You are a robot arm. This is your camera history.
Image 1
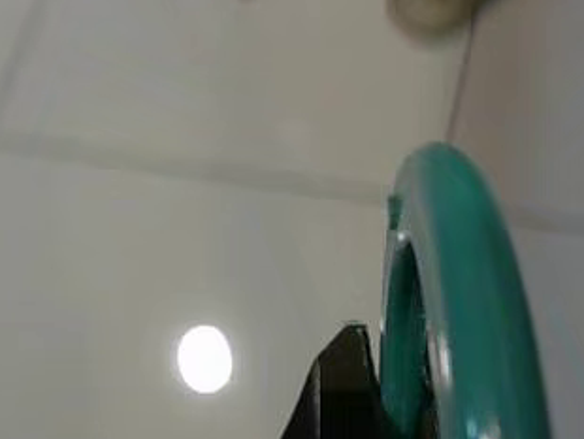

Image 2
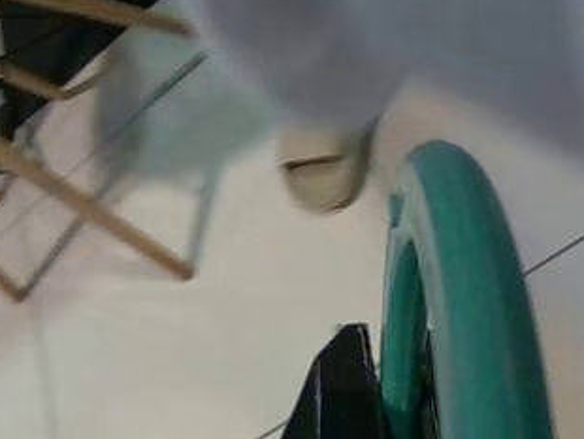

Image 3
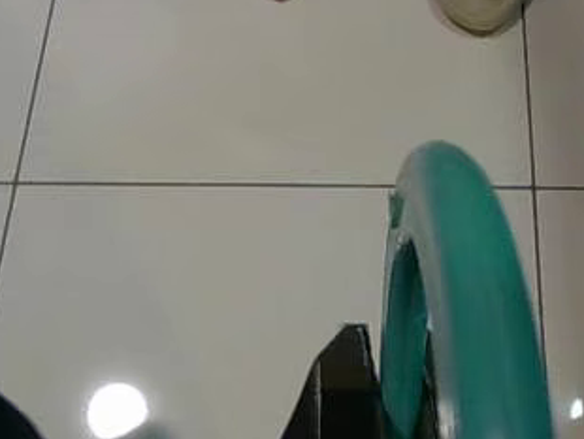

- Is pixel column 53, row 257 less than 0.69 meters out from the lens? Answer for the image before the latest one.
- no
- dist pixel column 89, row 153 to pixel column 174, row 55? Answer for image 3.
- About 0.157 meters.
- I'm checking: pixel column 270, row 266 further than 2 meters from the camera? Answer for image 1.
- no
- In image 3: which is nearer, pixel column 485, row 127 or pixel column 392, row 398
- Closer: pixel column 392, row 398
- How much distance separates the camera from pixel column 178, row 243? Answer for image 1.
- It's 0.864 meters away.
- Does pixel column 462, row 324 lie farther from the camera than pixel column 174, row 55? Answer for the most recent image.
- no
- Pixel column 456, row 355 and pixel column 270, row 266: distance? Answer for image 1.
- Estimated: 0.762 meters.
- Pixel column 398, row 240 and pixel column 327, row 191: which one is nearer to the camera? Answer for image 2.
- Pixel column 398, row 240 is nearer.
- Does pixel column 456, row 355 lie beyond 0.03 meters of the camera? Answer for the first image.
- yes
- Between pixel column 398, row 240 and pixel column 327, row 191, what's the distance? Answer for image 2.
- approx 0.845 meters
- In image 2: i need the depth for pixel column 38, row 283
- Somewhere near 1.216 meters.
